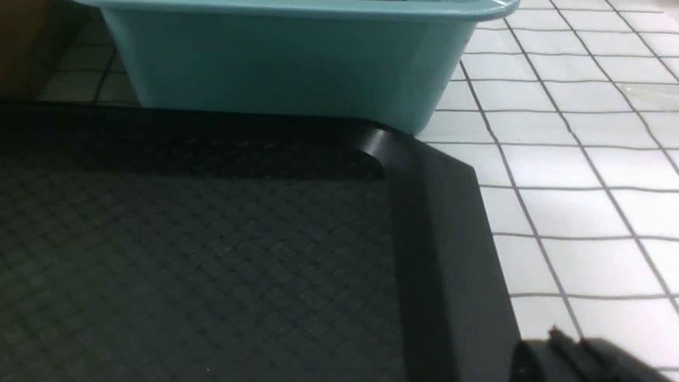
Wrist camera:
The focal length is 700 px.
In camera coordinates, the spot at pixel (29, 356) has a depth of 27 centimetres.
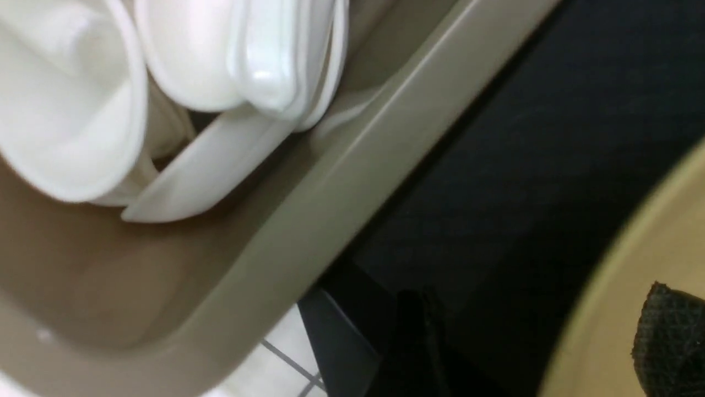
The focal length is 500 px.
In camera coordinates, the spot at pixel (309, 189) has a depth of 10 centimetres.
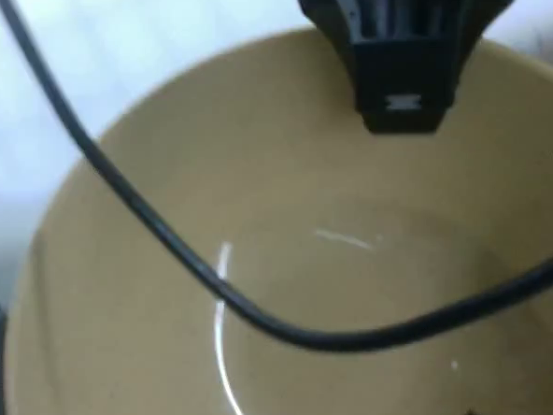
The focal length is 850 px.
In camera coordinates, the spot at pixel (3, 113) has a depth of 48 centimetres.
